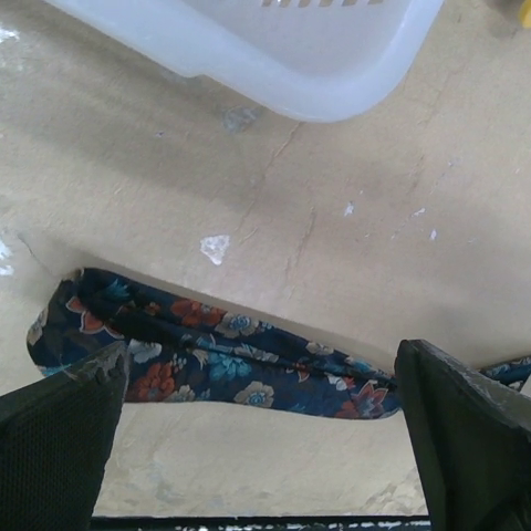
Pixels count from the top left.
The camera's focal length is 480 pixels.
The distance from the fingertips to the fabric located at (216,356) is 5.1 inches.
